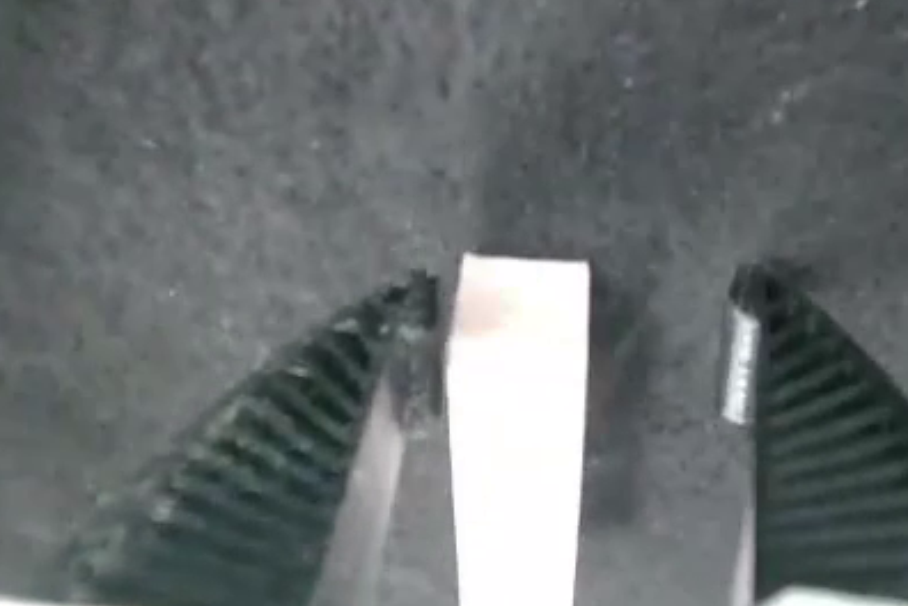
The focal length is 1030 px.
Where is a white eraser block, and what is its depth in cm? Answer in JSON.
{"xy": [519, 439], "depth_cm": 12.2}
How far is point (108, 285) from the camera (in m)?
0.14
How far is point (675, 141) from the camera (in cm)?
11.5
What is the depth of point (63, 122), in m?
0.12
